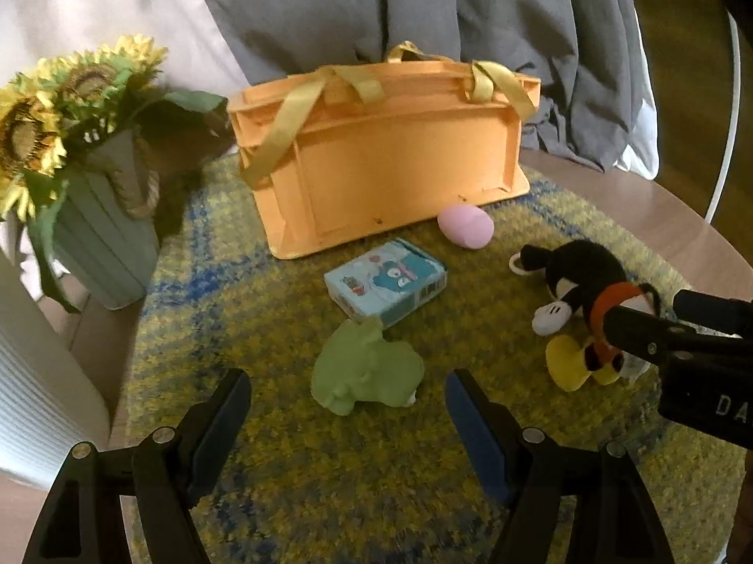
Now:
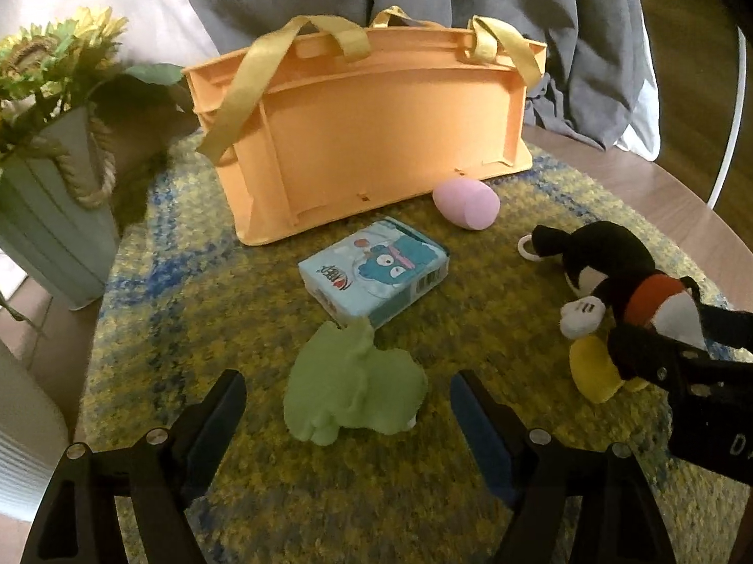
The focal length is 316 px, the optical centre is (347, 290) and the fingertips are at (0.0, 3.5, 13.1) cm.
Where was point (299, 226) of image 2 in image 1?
[323, 243]
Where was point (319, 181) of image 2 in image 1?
[341, 206]
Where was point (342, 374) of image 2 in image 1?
[358, 358]
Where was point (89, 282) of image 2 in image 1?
[132, 285]
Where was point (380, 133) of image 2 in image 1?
[393, 165]
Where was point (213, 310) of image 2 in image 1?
[249, 311]
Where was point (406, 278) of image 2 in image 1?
[410, 288]
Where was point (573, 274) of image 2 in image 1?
[552, 285]
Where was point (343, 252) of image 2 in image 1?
[360, 266]
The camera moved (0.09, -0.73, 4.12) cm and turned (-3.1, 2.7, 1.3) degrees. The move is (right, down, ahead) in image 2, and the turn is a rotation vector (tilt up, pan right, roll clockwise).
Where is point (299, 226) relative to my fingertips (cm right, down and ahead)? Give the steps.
Match in image 1: (323, 243)
Lens distortion: small
With the camera's turn undone = (323, 243) rotated by (3.1, -2.7, -1.3) degrees = (306, 226)
Parallax in x = 306 - 299 = 7 px, too small to triangulate
Depth by eye ≈ 22.1 cm
Right of the camera ≈ -3.5 cm
Down from the camera ≈ -4.6 cm
From the fingertips = (right, down, depth) - fingertips = (-3.5, -4.6, 22.1) - (0.0, 3.5, 13.1) = (-3.5, -8.1, 9.0) cm
Between the fingers? no
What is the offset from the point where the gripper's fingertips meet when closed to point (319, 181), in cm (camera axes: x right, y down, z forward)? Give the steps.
Match in image 1: (341, 206)
Lens distortion: small
With the camera's turn undone = (341, 206) rotated by (3.1, -2.7, -1.3) degrees = (324, 188)
Parallax in y = 188 - 181 = 7 px, too small to triangulate
Depth by eye ≈ 21.7 cm
Right of the camera ≈ -2.0 cm
Down from the camera ≈ -7.8 cm
From the fingertips = (right, down, depth) - fingertips = (-2.0, -7.8, 21.7) - (0.0, 3.5, 13.1) = (-2.0, -11.3, 8.6) cm
Between the fingers? no
